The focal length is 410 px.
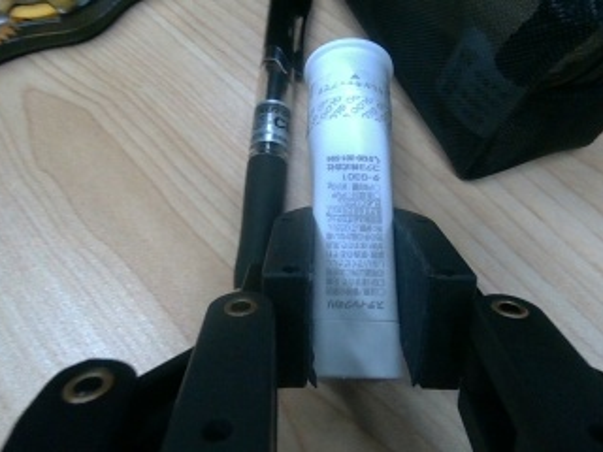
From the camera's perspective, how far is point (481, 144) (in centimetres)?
10.5

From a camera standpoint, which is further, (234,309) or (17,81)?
(17,81)

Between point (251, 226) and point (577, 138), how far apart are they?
0.094 meters

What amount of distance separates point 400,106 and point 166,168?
0.257 ft

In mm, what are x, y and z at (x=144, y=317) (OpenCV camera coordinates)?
(-41, 24, 108)

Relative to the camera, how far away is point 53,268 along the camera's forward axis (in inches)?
4.47

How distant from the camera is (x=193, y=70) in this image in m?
0.144

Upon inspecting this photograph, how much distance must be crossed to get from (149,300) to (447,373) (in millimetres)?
76

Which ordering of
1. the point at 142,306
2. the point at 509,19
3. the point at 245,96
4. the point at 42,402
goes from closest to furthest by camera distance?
the point at 42,402 → the point at 509,19 → the point at 142,306 → the point at 245,96

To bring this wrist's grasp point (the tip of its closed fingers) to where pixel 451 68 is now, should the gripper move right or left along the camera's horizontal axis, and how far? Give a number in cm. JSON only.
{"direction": "right", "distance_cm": 2.6}

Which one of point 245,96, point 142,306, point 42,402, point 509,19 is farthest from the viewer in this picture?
point 245,96

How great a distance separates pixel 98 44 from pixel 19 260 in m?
0.083

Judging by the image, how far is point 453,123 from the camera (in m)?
0.109

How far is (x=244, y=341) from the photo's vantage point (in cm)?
6.4

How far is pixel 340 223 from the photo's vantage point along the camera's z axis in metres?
0.088

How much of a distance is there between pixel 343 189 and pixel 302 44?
3.06 inches

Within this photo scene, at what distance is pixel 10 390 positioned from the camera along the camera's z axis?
0.101 m

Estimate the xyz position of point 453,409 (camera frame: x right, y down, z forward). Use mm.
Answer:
(36, 44, 96)

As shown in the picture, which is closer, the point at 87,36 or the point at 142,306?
the point at 142,306

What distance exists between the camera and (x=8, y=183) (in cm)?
12.5

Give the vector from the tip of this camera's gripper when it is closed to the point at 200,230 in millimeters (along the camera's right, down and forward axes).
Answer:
(-40, -7, 6)

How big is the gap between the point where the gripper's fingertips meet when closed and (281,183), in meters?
0.026

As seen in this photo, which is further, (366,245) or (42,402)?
(366,245)

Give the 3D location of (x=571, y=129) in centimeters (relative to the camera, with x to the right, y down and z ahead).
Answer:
(7.2, -2.6, 10.7)

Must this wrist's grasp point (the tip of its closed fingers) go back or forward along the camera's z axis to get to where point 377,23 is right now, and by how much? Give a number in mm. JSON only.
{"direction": "forward", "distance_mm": 21}

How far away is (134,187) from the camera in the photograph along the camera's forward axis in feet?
0.407

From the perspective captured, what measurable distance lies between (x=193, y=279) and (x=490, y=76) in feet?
0.293
